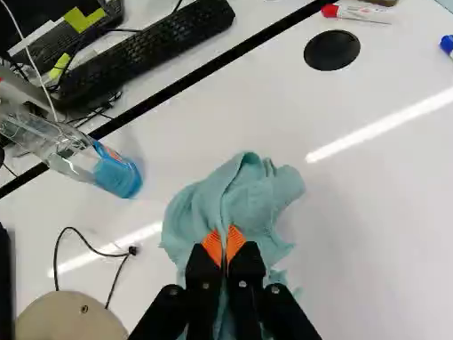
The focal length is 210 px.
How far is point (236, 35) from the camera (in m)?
0.435
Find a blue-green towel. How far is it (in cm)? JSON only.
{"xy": [220, 205], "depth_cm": 15.2}
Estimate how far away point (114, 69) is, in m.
0.464
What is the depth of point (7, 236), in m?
0.456
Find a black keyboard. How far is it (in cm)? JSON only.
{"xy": [207, 17], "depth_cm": 43.3}
